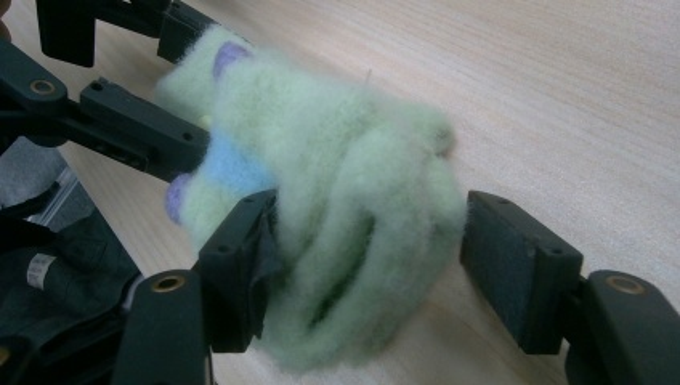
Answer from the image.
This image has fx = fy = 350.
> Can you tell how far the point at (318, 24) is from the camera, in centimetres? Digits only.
15.6
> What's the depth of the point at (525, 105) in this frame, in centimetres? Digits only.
11.4
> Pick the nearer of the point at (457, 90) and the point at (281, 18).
point at (457, 90)
